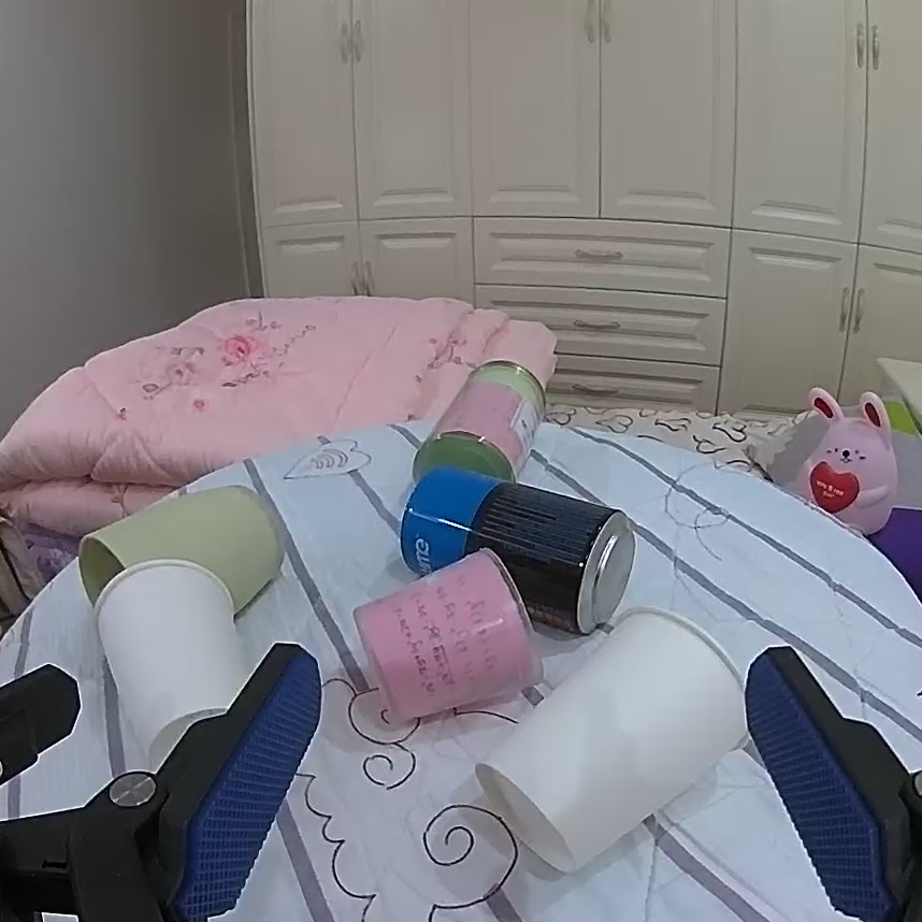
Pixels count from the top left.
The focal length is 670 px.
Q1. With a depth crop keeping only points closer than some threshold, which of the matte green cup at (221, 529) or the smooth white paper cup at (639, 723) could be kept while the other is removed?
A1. the smooth white paper cup

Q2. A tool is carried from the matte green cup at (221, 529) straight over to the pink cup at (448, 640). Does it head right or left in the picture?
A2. right

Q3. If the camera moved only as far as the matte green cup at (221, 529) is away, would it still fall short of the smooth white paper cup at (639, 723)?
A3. no

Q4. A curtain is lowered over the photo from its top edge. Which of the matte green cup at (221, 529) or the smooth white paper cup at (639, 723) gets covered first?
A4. the matte green cup

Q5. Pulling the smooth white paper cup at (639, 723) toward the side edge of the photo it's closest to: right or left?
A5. right

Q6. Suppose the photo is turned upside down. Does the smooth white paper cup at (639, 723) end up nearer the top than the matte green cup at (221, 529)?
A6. yes

